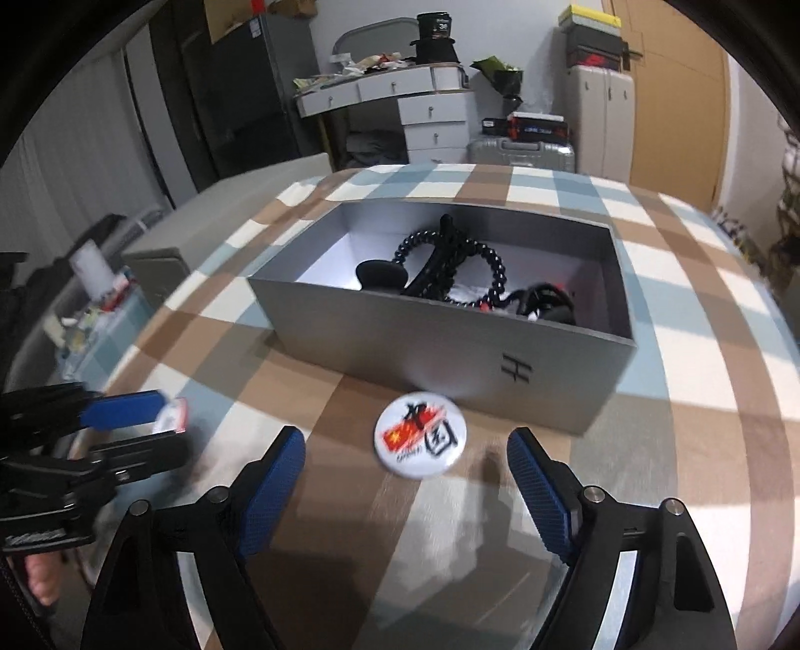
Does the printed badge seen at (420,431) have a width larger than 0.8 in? Yes
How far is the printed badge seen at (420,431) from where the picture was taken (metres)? Close to 0.137 m.
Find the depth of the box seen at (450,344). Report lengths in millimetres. It's roughly 119 mm from the lens.
